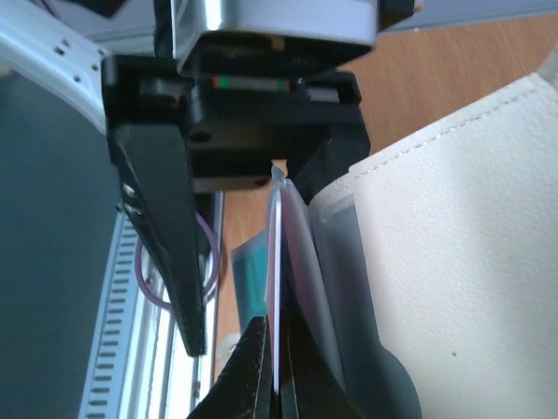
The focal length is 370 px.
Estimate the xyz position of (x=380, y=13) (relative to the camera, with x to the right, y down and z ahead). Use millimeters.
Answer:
(24, -45, 84)

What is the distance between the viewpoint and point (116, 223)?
447 mm

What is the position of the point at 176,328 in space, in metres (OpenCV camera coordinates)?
(-0.107, 0.124, 0.380)

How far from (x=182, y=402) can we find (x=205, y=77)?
1.078 feet

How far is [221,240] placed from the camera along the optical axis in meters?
0.421

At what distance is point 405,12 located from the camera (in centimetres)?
8.6

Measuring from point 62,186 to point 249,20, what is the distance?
495 millimetres

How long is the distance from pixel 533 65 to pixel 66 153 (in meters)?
0.638

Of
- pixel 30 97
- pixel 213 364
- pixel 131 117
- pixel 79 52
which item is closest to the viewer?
pixel 131 117

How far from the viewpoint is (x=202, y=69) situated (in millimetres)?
110

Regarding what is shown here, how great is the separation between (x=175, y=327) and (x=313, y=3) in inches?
14.36

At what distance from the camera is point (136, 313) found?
39.2cm

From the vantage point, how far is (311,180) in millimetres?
145

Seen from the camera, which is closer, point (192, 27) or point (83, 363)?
point (192, 27)

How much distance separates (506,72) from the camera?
0.475 meters

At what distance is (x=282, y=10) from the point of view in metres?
0.077

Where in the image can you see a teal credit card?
(249, 273)

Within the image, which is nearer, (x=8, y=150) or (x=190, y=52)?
(x=190, y=52)
